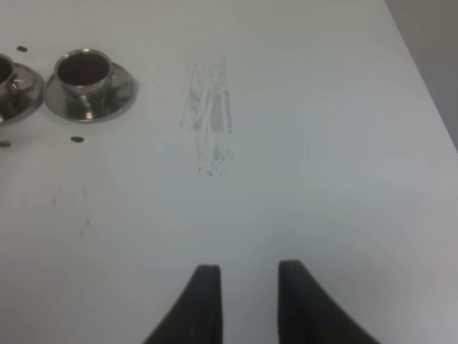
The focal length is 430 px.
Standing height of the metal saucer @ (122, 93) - 2.0 cm
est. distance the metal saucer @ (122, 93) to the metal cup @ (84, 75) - 4.2 cm
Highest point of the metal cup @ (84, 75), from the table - 4.2 cm
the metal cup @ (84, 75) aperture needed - 5.5 cm
